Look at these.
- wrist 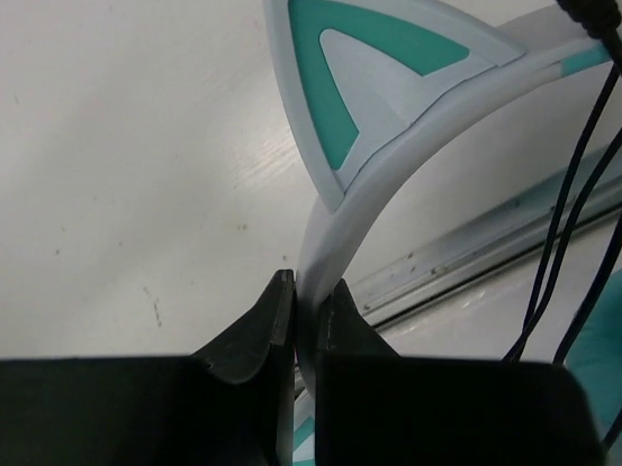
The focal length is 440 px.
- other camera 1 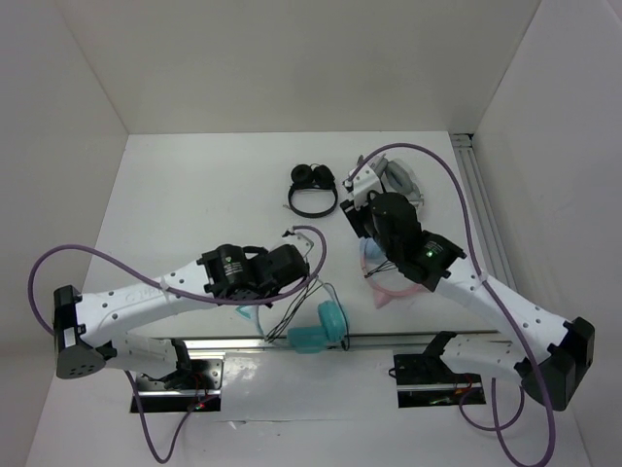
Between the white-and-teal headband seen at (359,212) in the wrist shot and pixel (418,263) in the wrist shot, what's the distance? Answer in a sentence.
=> Pixel (418,263) in the wrist shot lies at a distance from the white-and-teal headband seen at (359,212) in the wrist shot of about 22.1 cm.
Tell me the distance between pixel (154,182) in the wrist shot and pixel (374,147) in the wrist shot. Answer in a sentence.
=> As the crow flies, pixel (154,182) in the wrist shot to pixel (374,147) in the wrist shot is 29.0 cm.
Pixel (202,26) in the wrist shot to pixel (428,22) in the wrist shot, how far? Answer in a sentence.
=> The real-world distance between pixel (202,26) in the wrist shot and pixel (428,22) in the wrist shot is approximately 25.5 cm.
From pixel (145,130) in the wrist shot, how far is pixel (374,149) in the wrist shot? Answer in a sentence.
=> Measured point to point, pixel (145,130) in the wrist shot and pixel (374,149) in the wrist shot are 28.5 cm apart.
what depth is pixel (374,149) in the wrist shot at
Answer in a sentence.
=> Pixel (374,149) in the wrist shot lies at roughly 9.7 cm from the camera.
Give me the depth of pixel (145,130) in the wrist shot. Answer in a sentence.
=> Pixel (145,130) in the wrist shot has a depth from the camera of 33.9 cm.
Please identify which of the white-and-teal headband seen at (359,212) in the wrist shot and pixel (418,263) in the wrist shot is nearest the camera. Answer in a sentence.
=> Of the white-and-teal headband seen at (359,212) in the wrist shot and pixel (418,263) in the wrist shot, nearest the camera position is the white-and-teal headband seen at (359,212) in the wrist shot.
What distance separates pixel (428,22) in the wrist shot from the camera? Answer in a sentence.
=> The distance between the lens and pixel (428,22) in the wrist shot is 8.5 cm.
